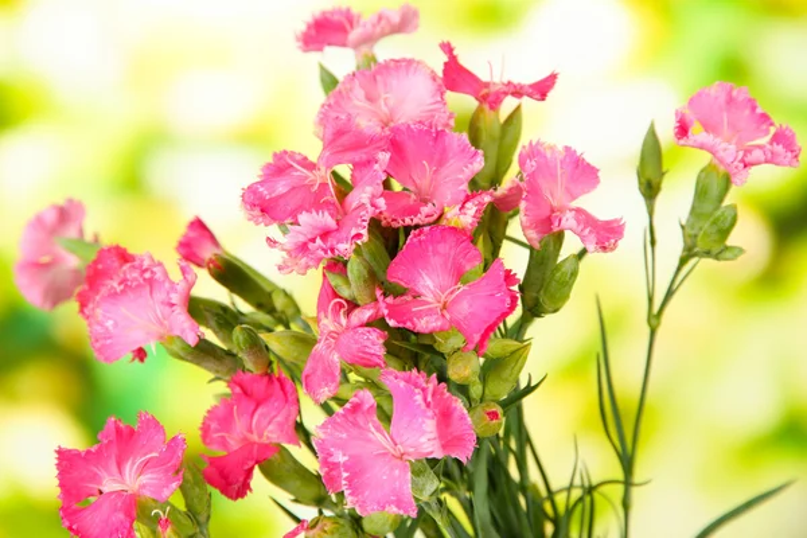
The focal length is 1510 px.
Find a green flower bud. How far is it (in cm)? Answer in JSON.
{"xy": [650, 166], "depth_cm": 47.7}
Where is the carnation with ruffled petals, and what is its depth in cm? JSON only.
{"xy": [393, 449], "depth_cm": 39.2}
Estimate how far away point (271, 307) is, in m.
0.474
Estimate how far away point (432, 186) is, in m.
0.408
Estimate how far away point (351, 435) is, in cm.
39.4
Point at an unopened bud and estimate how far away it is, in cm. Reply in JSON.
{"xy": [293, 478], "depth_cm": 44.5}
